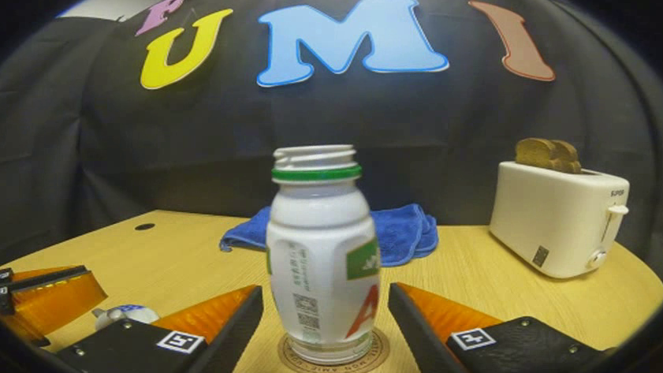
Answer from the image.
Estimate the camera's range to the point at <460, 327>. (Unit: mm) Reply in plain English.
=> I'd say 83 mm.
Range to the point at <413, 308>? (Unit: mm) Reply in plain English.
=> Around 105 mm.
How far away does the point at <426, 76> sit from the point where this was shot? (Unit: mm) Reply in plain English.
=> Roughly 394 mm from the viewpoint.
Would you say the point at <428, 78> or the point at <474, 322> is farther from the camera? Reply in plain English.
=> That would be the point at <428, 78>.
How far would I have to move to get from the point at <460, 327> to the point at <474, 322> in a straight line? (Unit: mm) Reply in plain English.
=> My estimate is 9 mm.
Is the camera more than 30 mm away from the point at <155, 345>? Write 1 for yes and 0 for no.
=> 1
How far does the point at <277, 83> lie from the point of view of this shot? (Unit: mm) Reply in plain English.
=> Maybe 457 mm.
